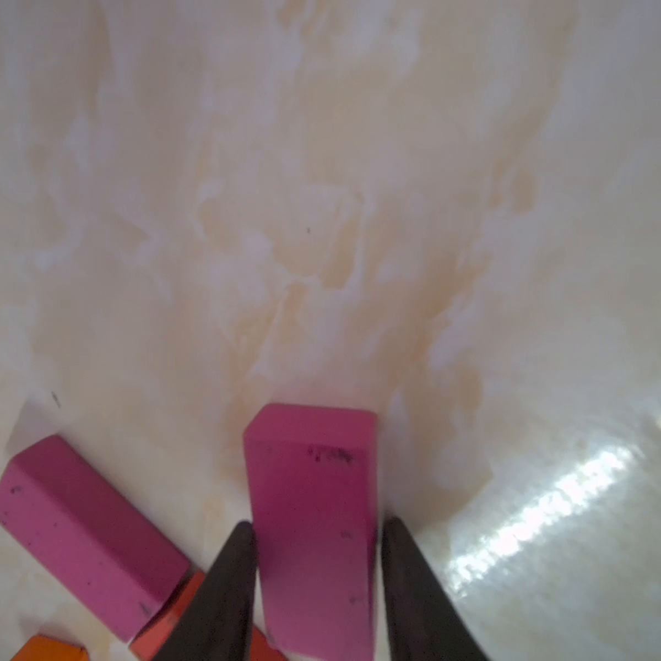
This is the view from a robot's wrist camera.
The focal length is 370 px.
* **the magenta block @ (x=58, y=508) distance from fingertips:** 7.7 cm
